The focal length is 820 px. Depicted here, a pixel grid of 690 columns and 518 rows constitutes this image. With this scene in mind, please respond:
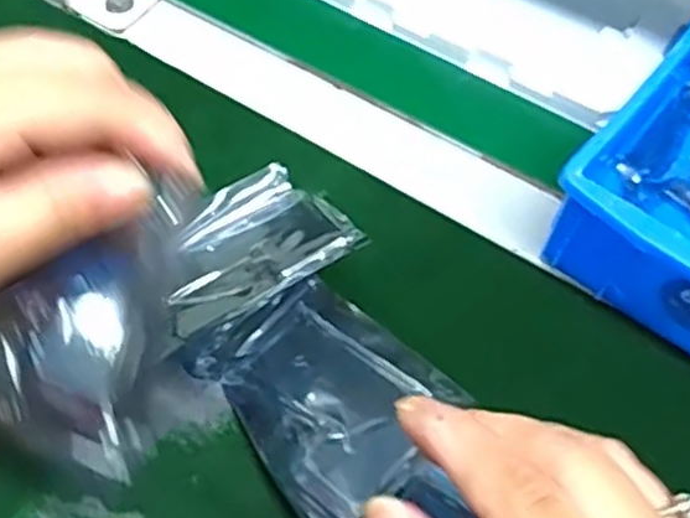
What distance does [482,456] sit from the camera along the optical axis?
20.0 cm

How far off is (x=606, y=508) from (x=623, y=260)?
185 millimetres

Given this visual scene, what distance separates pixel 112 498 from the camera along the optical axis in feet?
1.031

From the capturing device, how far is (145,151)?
214 millimetres

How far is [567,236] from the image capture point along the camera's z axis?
1.212 ft

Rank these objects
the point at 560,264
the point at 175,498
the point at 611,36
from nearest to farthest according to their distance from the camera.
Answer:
the point at 175,498 → the point at 560,264 → the point at 611,36

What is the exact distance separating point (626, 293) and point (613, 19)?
0.195 m

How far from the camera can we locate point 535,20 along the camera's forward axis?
0.488 metres

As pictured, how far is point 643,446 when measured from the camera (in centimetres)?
41.9

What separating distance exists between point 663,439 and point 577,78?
0.189m

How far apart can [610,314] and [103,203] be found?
259 millimetres

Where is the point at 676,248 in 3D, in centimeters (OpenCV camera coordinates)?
(12.4, -0.5, 33.1)

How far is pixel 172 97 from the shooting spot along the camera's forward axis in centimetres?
43.4

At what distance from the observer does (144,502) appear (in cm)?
31.6

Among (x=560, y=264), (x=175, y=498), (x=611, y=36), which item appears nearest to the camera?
(x=175, y=498)

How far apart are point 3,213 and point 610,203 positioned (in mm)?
236

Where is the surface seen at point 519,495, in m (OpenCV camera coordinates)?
(0.037, 0.051, 0.190)

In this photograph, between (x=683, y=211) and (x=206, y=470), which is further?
(x=683, y=211)

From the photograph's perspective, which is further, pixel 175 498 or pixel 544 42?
pixel 544 42

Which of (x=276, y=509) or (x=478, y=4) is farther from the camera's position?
(x=478, y=4)

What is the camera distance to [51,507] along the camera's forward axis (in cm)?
31.1

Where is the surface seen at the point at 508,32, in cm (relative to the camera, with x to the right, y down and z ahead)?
(9.3, -13.2, 48.3)

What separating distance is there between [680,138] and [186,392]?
0.280 metres
